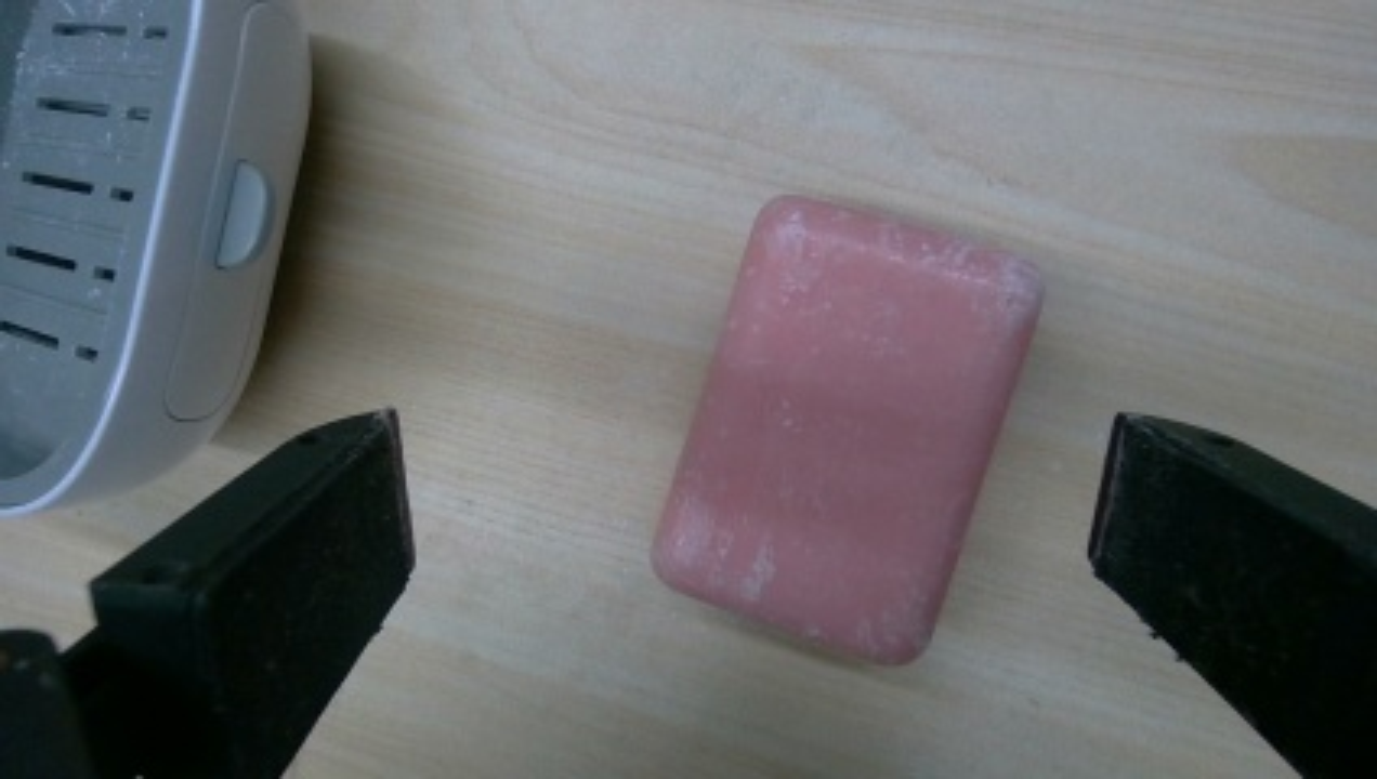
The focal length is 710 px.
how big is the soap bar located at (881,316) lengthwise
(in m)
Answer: In real life, the soap bar located at (881,316) is about 0.074 m long.
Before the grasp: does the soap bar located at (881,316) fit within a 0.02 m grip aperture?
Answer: no
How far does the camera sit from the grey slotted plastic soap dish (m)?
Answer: The range from the camera to the grey slotted plastic soap dish is 0.126 m.
